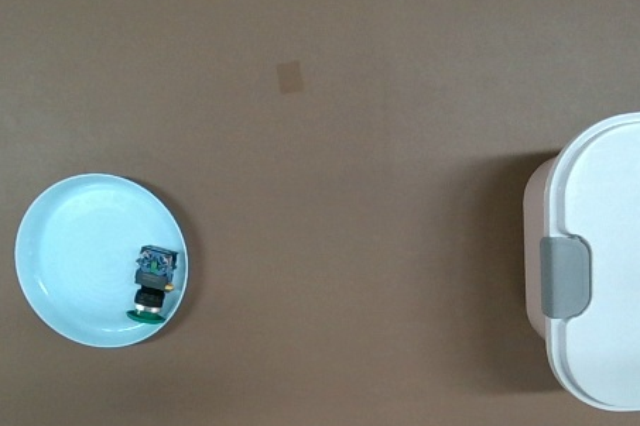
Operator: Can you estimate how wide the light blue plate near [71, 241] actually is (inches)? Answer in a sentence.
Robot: The physical width of the light blue plate near [71, 241] comes out to 7.3 inches.
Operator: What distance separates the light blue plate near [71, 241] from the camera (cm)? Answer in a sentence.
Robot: Seen from the camera, the light blue plate near [71, 241] lies at a depth of 59.0 centimeters.
